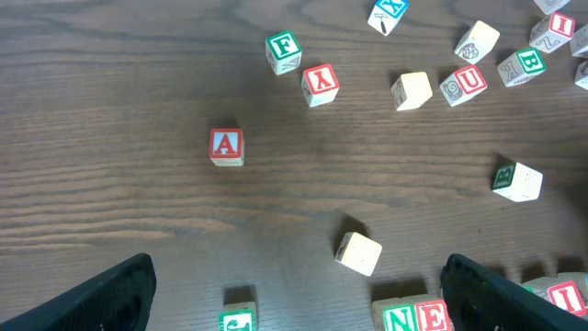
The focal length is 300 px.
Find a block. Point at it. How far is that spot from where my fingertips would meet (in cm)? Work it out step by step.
Where the fingertips would meet: at (292, 271), depth ≈ 9.5 cm
Block: at (479, 40), depth ≈ 34.2 cm
Forward = object depth − fingertip depth = 34.2 − 9.5 = 24.7 cm
Right of the fingertips ≈ 21.3 cm
Down from the fingertips ≈ -17.8 cm
Distance = √(forward² + right² + down²) = √(24.7² + 21.3² + (-17.8)²) = 37.2 cm
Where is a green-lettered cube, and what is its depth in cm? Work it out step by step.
Position in the image: (517, 180)
Opposite edges: (510, 198), (525, 167)
Apparent size = √((525 − 510)² + (198 − 167)²) = 34 px
True size ≈ 3.6 cm
Depth = focal length × true size ÷ apparent size = 300 × 3.6 ÷ 34 = 31.8 cm
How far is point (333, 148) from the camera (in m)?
0.327
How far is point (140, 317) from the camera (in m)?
0.088
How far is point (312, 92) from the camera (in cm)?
30.7
